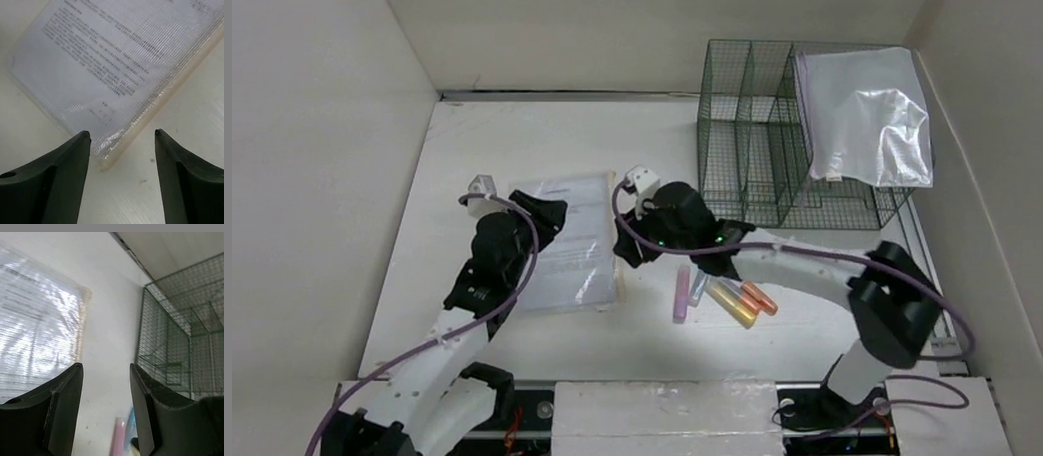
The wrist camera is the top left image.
<question>How much left-right adjustment before the fingers are lined up with the sleeve at (134, 46)? Report lengths in millimeters.</question>
<answer>12 mm right, roughly.</answer>
<question>Quick one: depth of the sleeve at (134, 46)? Report lengths in millimeters.</question>
<answer>The sleeve at (134, 46) sits about 280 mm away.</answer>
